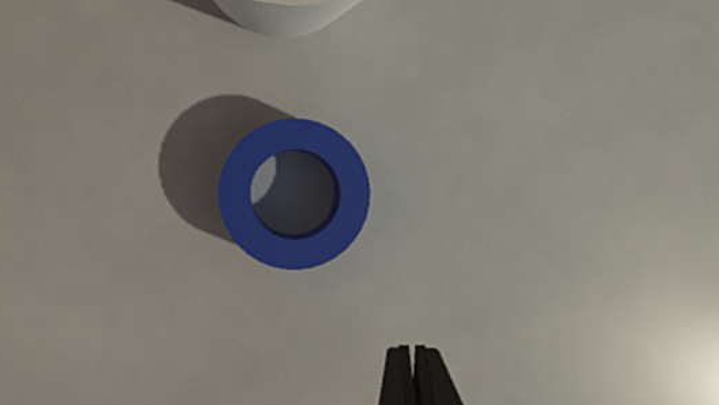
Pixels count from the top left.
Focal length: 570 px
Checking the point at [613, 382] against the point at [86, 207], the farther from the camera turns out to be the point at [613, 382].
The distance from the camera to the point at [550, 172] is 23.4 centimetres.
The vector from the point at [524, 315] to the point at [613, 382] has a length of 4.9 centimetres.
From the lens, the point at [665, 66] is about 24.0 centimetres away.
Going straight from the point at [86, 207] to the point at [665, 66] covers 23.8 centimetres.
